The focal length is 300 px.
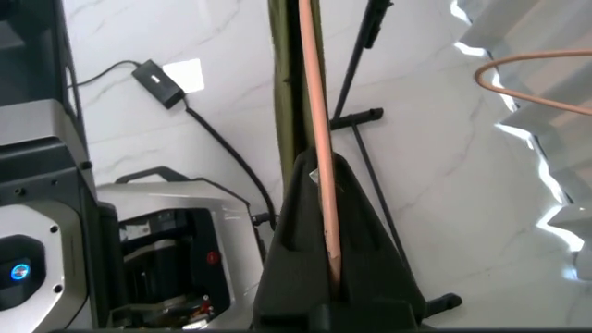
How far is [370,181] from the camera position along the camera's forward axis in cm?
111.1

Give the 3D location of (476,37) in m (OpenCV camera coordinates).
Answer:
(0.768, -0.547, 1.250)

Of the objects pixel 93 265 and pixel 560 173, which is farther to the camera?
pixel 560 173

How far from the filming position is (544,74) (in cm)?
105.5

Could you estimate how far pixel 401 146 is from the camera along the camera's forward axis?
1.159 m

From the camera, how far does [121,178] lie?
0.862 metres

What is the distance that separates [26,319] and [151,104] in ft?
3.349

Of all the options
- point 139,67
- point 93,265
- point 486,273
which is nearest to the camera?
point 93,265

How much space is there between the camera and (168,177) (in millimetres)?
863

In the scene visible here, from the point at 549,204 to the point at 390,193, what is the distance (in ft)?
1.933

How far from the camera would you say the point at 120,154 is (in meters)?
1.100

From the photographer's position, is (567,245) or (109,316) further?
(567,245)

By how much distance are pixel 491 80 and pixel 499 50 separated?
0.407 feet

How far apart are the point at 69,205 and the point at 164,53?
1097 millimetres

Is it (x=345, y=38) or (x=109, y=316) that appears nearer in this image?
(x=109, y=316)

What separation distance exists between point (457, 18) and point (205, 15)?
1.141 m

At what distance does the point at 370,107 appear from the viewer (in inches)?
47.46

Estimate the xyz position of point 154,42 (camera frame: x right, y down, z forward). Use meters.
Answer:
(-0.601, -0.534, 1.267)

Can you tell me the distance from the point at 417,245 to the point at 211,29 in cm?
121.0

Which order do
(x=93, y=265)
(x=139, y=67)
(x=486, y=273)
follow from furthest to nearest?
(x=139, y=67) > (x=486, y=273) > (x=93, y=265)

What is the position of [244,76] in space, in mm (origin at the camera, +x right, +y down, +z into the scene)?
(-206, -374, 1232)

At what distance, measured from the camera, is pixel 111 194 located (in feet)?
2.607

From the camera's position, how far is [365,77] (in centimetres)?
125.0
